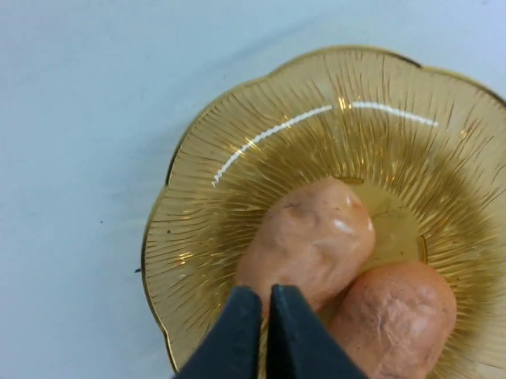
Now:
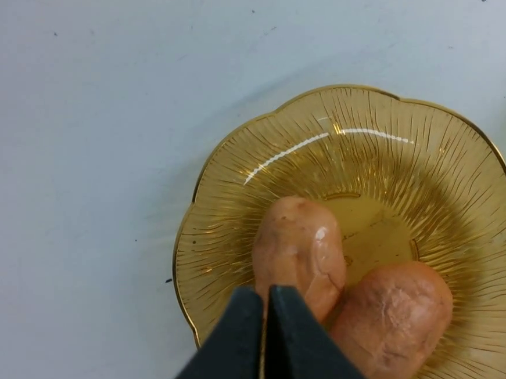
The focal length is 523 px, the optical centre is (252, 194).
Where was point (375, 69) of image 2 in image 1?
[390, 27]
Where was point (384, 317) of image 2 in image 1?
[381, 335]
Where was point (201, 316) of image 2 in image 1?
[173, 316]
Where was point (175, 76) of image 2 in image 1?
[151, 24]
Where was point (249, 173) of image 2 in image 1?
[235, 149]
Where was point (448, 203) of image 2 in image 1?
[466, 195]
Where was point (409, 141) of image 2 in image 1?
[427, 120]
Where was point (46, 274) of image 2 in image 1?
[0, 251]
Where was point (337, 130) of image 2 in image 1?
[342, 102]
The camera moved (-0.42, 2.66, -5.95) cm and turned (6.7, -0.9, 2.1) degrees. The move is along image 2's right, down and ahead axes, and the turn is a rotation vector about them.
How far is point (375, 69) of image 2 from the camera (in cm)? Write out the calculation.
Same point in image 1: (390, 27)
Lens distortion: small
Corrected for the turn = (390, 27) rotated by (-6.7, 0.9, -2.1) degrees = (390, 87)
Shift in y = 87 − 69 = 18 px
Pixels from centre = 87 − 194 = -107 px
Depth = (focal length × move down − pixels from centre × move ahead) ÷ shift = (523 × 2.66 − (-107) × (-5.95)) ÷ 18 = (1391.18 − 636.65) ÷ 18 = 754.53 ÷ 18 = 41.9 cm
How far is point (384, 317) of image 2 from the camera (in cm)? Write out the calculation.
Same point in image 1: (381, 335)
Lens distortion: small
Corrected for the turn = (381, 335) rotated by (-6.7, 0.9, -2.1) degrees = (401, 399)
Shift in y = 399 − 317 = 82 px
Pixels from centre = 399 − 194 = 205 px
Depth = (focal length × move down − pixels from centre × move ahead) ÷ shift = (523 × 2.66 − 205 × (-5.95)) ÷ 82 = (1391.18 − (-1219.75)) ÷ 82 = 2610.93 ÷ 82 = 31.8 cm
